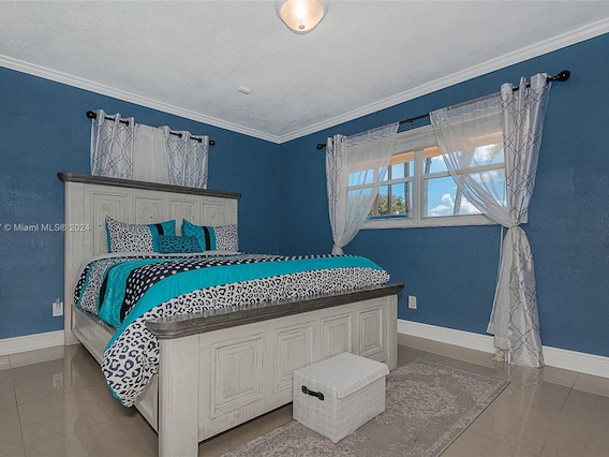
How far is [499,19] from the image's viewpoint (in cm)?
248

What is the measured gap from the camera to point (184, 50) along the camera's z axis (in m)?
2.78

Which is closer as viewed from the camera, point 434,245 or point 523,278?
point 523,278

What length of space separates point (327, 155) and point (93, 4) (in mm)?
2807

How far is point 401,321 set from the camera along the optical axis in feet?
12.1

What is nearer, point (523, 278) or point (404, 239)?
point (523, 278)

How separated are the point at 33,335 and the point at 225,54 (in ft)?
9.85

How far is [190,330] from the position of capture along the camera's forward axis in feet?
4.76

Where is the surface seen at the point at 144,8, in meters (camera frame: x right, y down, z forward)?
(-1.08, -1.48, 2.25)

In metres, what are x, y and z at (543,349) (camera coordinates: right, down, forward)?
(1.89, 0.96, 2.74)

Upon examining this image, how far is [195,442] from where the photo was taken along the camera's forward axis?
1479mm

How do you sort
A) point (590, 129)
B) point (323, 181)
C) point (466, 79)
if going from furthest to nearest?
1. point (323, 181)
2. point (466, 79)
3. point (590, 129)

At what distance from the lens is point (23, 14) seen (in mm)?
2330

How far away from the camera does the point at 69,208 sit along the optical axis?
10.3ft

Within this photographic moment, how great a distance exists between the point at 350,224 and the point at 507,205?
67.3 inches

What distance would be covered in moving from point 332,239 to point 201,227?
5.50 ft

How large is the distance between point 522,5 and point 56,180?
4044mm

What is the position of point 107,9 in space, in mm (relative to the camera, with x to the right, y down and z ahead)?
(-1329, -1479, 2255)

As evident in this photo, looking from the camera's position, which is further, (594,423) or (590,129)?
(590,129)

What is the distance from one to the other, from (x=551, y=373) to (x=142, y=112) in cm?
450

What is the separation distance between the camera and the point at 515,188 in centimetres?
282

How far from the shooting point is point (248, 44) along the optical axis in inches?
107

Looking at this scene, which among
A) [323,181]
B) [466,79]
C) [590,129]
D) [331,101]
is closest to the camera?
[590,129]
